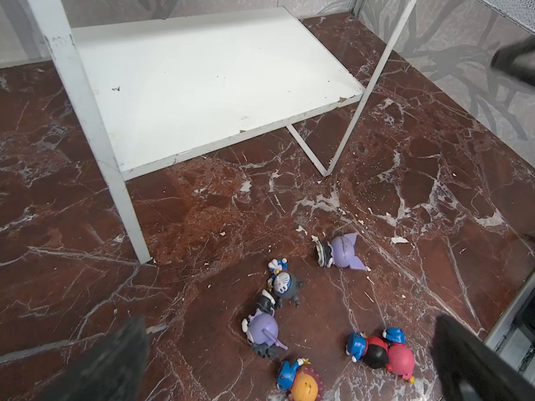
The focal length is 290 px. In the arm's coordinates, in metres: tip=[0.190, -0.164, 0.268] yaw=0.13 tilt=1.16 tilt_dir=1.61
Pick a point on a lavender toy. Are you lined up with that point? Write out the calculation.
Lavender toy: pixel (336, 253)
Where the gripper would land, going straight down: (234, 397)
Gap right in the picture: about 0.114 m
Gap up in the picture: about 0.139 m
Picture right, in the arm's axes = (cos(yaw), sin(yaw)) = (cos(0.13), sin(0.13)) = (0.992, 0.130)
Picture up, in the arm's axes = (-sin(yaw), cos(yaw)) = (-0.130, 0.992)
Move = gap right * picture right + gap up * picture up = 0.114 * (0.992, 0.130) + 0.139 * (-0.130, 0.992) = (0.095, 0.153) m
Goal = tip + move = (0.190, -0.164) + (0.095, 0.153) = (0.285, -0.011) m
Length of the move = sqrt(0.095^2 + 0.153^2) = 0.180 m
Lined up (within 0.02 m)? 0.180 >= 0.02, so no
